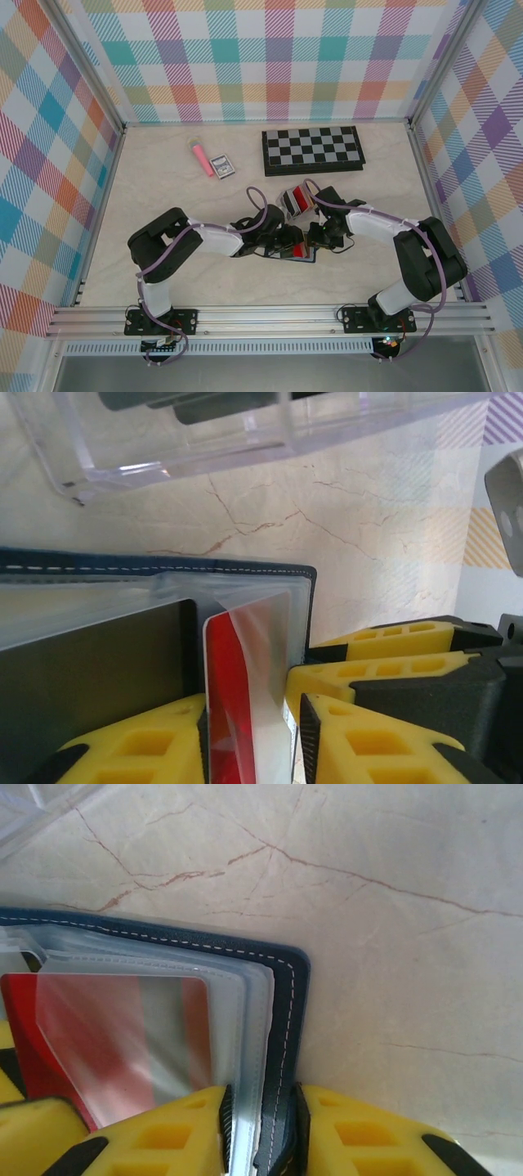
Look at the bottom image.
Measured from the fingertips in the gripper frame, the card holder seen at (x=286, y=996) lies 0.6 cm to the right, 3.3 cm up and 0.3 cm forward.
